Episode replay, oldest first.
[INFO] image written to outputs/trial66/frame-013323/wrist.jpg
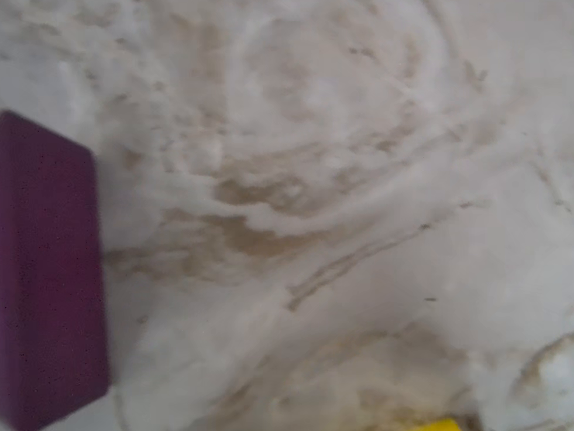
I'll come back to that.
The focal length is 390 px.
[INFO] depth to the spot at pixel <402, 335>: 9.5cm
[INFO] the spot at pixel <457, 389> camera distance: 9.2cm
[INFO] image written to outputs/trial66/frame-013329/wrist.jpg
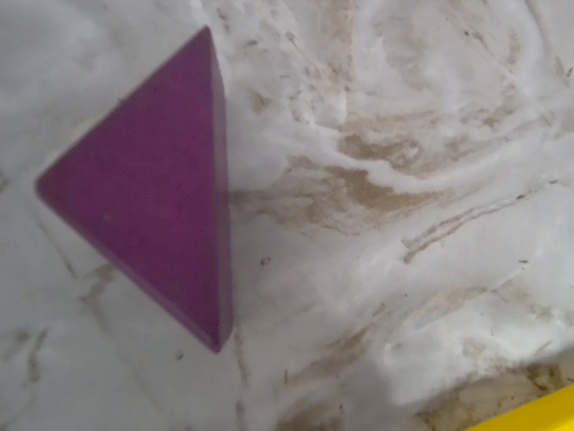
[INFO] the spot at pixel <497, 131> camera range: 10.9cm
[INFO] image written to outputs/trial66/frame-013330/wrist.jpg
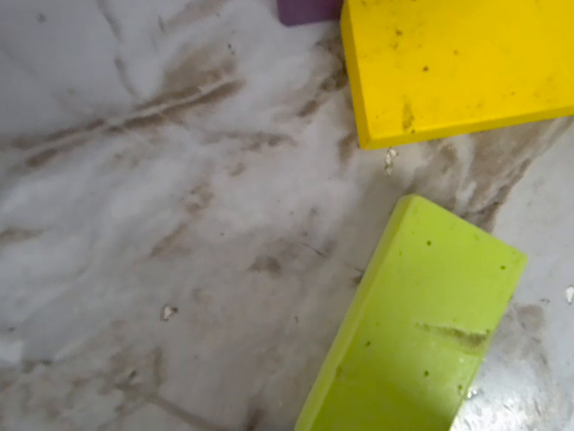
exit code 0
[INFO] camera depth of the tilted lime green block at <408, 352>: 8.2cm
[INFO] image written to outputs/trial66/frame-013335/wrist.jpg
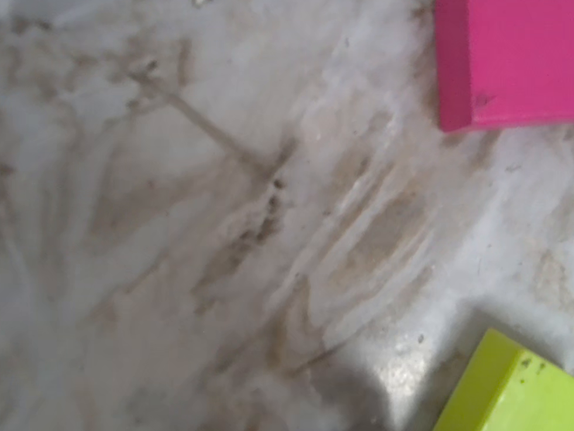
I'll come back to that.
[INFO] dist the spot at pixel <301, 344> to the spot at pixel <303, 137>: 4.5cm
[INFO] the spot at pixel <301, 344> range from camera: 9.3cm
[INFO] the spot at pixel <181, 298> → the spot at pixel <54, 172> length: 3.4cm
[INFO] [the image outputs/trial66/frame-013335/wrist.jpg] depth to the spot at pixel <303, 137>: 8.9cm
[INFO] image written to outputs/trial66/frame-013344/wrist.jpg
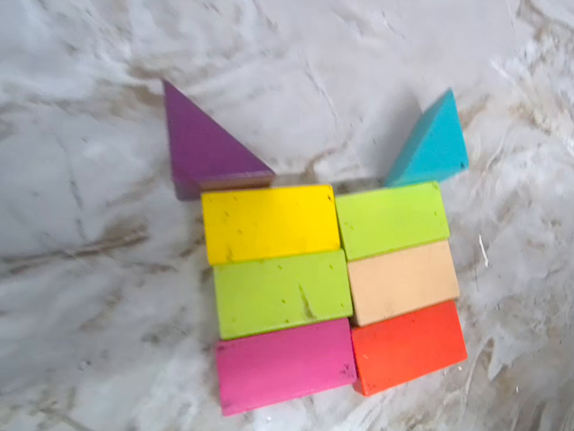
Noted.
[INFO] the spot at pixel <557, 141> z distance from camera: 24.2cm
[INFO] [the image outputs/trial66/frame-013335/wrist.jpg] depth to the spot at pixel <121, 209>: 8.8cm
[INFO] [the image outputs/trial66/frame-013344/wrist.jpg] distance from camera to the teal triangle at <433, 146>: 18.9cm
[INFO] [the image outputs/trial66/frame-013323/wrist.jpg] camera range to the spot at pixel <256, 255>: 10.2cm
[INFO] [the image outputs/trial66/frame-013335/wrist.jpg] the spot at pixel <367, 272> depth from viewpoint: 9.2cm
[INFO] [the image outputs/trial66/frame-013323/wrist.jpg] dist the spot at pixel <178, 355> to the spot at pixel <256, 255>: 3.0cm
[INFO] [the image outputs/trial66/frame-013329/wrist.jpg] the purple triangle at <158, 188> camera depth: 7.5cm
